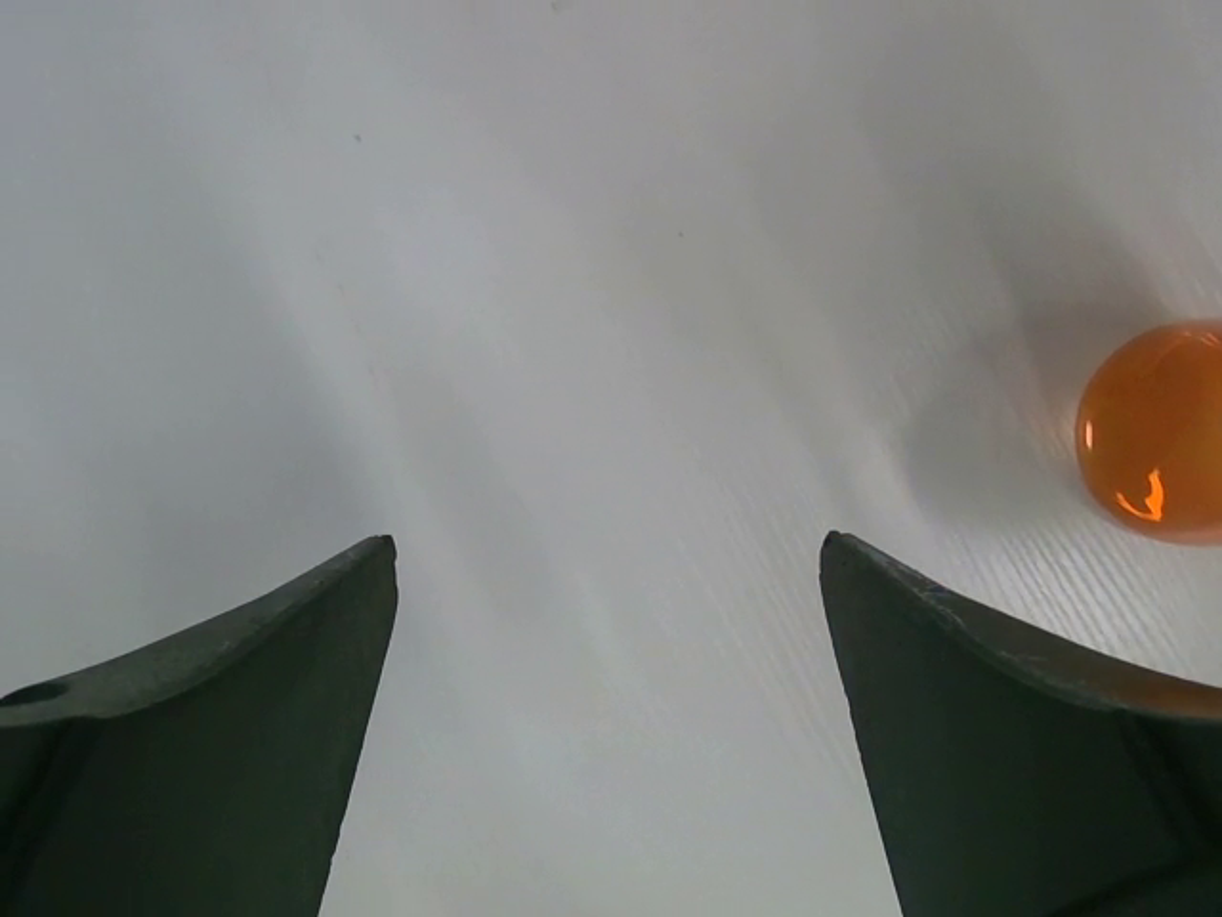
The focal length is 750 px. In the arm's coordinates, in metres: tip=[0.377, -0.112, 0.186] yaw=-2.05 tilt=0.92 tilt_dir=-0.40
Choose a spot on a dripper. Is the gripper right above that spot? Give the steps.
Dripper: pixel (1152, 434)
Spot straight below the gripper: (655, 520)
Offset right in the image ≈ 0.192 m
Offset up in the image ≈ 0.032 m
Image right, in the arm's axes = (cos(yaw), sin(yaw)) = (cos(-2.05), sin(-2.05)) = (-0.461, -0.887)
Image up, in the arm's axes = (-sin(yaw), cos(yaw)) = (0.887, -0.461)
Move = offset right × image right + offset up × image up = 0.192 × (-0.461, -0.887) + 0.032 × (0.887, -0.461) = (-0.060, -0.185) m
New position = tip + move = (0.377, -0.112) + (-0.060, -0.185) = (0.317, -0.297) m
Distance to move = √((-0.060)² + (-0.185)²) = 0.194 m
Lined up (within 0.02 m)? 0.194 ≥ 0.02, so no
